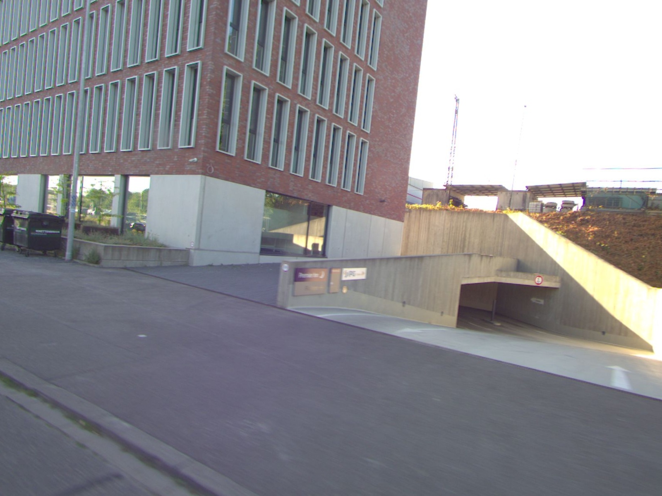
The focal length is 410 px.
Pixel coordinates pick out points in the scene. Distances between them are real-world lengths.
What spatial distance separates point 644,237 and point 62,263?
112ft

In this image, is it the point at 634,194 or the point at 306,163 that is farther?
the point at 634,194

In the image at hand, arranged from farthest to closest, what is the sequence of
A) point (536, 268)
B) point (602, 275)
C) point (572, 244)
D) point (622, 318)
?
point (536, 268), point (572, 244), point (602, 275), point (622, 318)

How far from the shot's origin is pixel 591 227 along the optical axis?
30357 millimetres

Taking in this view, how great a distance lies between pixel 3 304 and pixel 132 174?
38.4 ft

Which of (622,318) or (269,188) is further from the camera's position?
(622,318)

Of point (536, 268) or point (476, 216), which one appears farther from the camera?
point (476, 216)

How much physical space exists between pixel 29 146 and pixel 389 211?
68.8 feet

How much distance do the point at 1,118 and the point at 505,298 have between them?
118 ft

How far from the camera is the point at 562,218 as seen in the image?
32.4m

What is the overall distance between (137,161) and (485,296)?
26.3 meters

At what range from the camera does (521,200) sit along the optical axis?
3947 cm

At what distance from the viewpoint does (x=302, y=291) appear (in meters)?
9.25

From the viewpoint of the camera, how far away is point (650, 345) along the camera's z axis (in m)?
18.9

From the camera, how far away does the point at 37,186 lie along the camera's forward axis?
73.9 ft

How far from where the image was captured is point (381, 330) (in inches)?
306

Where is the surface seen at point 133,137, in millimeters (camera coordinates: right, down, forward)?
(-8099, -4343, 17109)

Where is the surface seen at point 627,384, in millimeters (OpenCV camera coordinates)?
(4346, 1922, 5831)

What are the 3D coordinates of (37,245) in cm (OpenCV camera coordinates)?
(-904, -7, 1283)

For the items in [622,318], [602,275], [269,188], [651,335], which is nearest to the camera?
[269,188]

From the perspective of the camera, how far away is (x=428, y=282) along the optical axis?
1550 centimetres

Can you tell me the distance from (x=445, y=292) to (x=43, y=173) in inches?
844

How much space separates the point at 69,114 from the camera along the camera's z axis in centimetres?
2071
